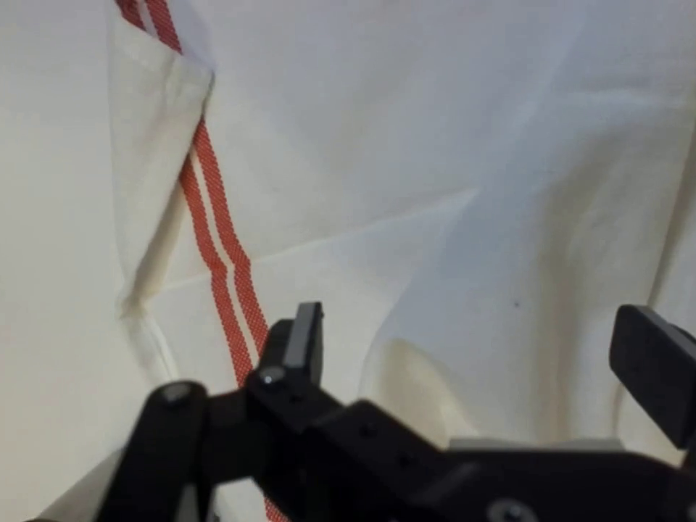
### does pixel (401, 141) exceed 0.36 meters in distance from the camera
no

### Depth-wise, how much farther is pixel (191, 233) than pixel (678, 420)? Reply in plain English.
Depth difference is 0.14 meters.

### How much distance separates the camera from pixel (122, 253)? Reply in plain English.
I'd estimate 0.29 meters.

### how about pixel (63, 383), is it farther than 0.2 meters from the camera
yes

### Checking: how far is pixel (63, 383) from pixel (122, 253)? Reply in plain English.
It comes to 0.11 meters.

